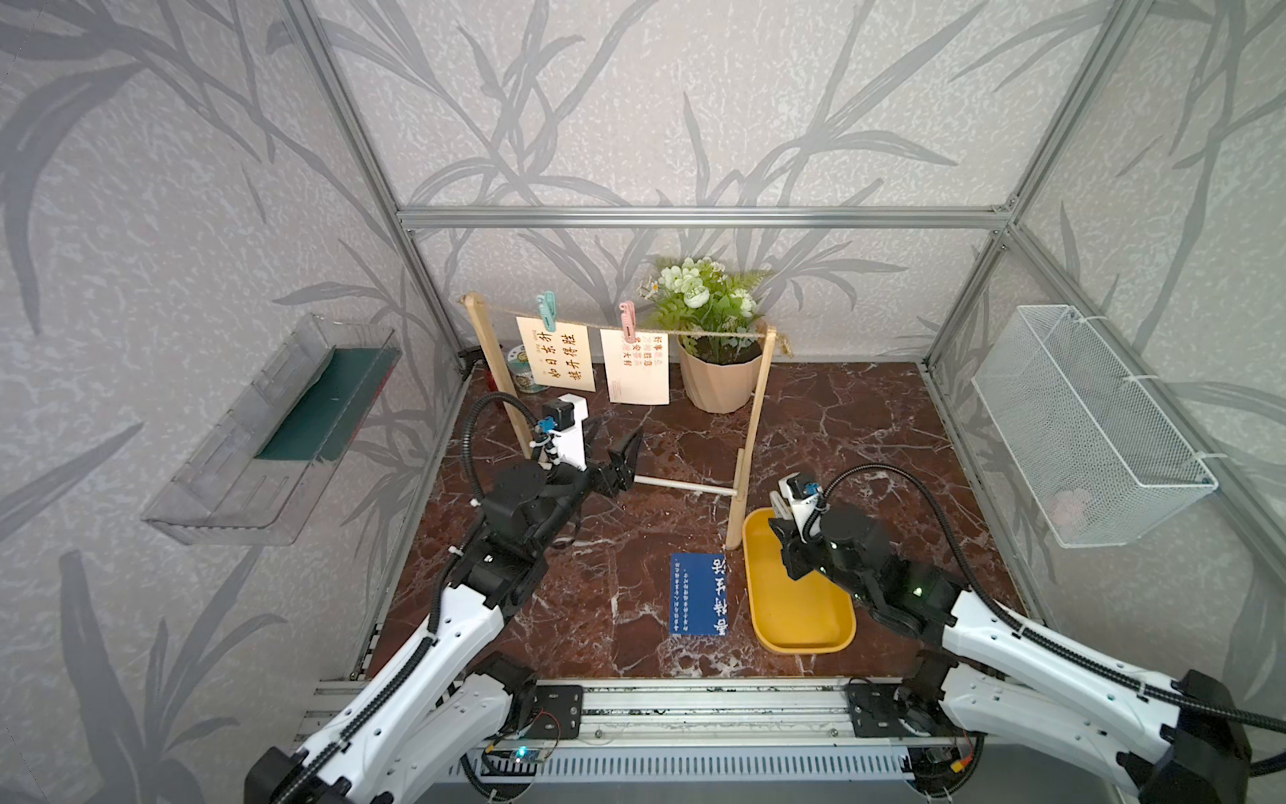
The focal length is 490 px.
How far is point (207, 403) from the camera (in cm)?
60.0
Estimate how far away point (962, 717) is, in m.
0.61
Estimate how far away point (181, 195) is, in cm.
56.9
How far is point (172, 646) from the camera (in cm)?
56.1
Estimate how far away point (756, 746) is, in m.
0.73
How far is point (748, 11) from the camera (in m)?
0.73
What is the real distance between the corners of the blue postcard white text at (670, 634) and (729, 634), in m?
0.10
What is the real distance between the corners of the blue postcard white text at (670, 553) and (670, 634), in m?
0.14
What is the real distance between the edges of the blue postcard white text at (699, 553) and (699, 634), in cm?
13.8
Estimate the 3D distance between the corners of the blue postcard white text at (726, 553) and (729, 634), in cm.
13.6
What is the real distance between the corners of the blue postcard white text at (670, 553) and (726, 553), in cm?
10.2
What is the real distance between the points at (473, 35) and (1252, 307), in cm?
110.3
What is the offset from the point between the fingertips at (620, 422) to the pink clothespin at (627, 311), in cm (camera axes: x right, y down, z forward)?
1.8, -14.5, -7.2
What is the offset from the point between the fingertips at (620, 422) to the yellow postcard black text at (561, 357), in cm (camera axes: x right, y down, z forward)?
-9.2, -9.6, 3.3
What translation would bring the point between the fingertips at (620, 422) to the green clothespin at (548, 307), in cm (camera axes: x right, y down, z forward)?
-9.0, -15.4, -5.2
